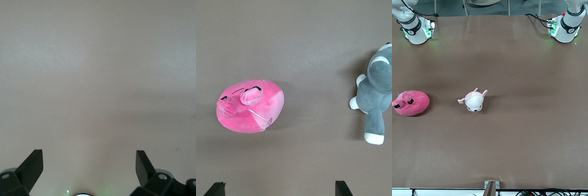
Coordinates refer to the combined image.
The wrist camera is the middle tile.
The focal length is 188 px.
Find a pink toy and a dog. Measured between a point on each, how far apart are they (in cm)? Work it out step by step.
Pink toy: at (250, 106), depth: about 44.6 cm
Dog: at (385, 89), depth: about 47.5 cm
Gap across the image: about 34.1 cm
Depth gap = 47.5 - 44.6 = 2.9 cm
Straight-line distance = sqrt(gap across the image^2 + depth gap^2) = sqrt(34.1^2 + 2.9^2) = 34.2 cm
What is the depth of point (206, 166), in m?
0.635
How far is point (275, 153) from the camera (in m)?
0.631
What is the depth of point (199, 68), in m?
0.572
